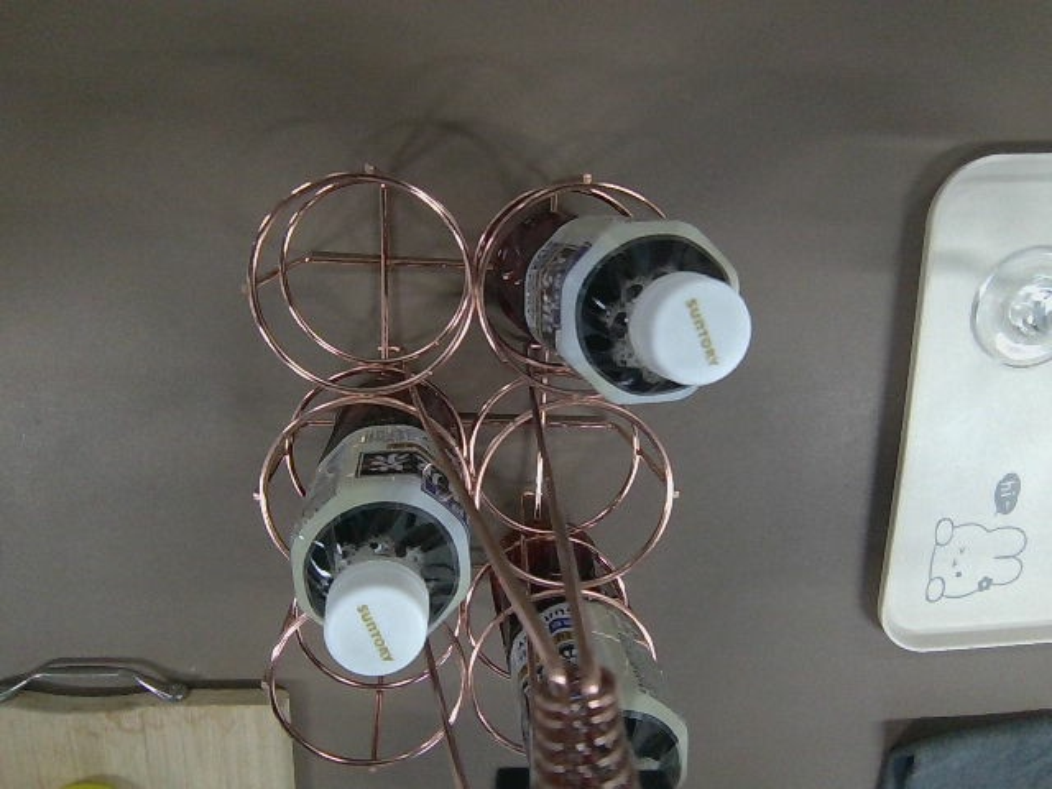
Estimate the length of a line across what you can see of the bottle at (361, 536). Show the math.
True size ≈ 6.3 cm
Edges: (301, 517), (469, 571)
Size in the image = √((469 - 301)² + (571 - 517)²) = 176 px
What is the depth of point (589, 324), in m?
0.256
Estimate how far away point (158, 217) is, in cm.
39.0
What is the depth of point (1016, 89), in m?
0.401
